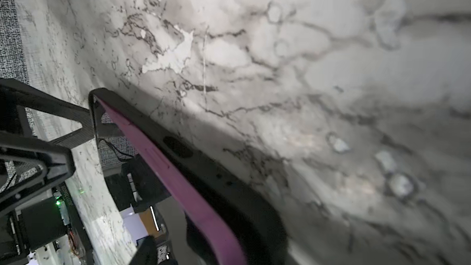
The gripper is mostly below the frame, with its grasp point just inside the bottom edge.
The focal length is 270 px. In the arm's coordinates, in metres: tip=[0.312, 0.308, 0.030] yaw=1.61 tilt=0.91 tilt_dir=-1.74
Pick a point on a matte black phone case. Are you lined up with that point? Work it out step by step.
Matte black phone case: pixel (225, 178)
Going straight down, the gripper lands at: (233, 226)
Error right in the image ≈ -0.001 m
Error up in the image ≈ 0.023 m
Image right, in the arm's axes = (cos(yaw), sin(yaw)) = (cos(1.61), sin(1.61)) = (-0.039, 0.999)
Image up, in the arm's axes = (-sin(yaw), cos(yaw)) = (-0.999, -0.039)
Move = error right * image right + error up * image up = -0.001 * (-0.039, 0.999) + 0.023 * (-0.999, -0.039) = (-0.023, -0.002) m
Goal = tip + move = (0.312, 0.308) + (-0.023, -0.002) = (0.289, 0.306) m
Length of the move = sqrt((-0.023)^2 + (-0.002)^2) = 0.023 m
Lined up (within 0.02 m)? 0.023 >= 0.02, so no
